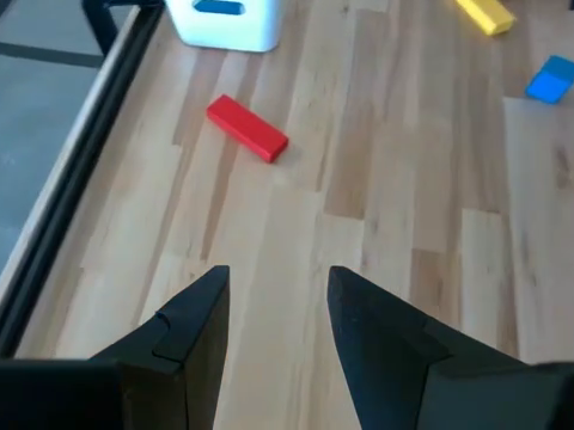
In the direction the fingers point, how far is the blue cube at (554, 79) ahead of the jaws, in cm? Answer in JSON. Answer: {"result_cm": 32}
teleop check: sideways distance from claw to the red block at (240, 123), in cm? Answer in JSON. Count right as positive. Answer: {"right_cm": -2}
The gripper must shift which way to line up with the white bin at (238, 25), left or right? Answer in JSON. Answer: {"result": "left"}
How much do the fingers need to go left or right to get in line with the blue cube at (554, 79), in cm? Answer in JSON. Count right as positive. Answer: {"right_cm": 30}
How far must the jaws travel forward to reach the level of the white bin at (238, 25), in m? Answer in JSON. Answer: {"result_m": 0.37}
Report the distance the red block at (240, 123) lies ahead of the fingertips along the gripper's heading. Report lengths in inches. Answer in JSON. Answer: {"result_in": 12}
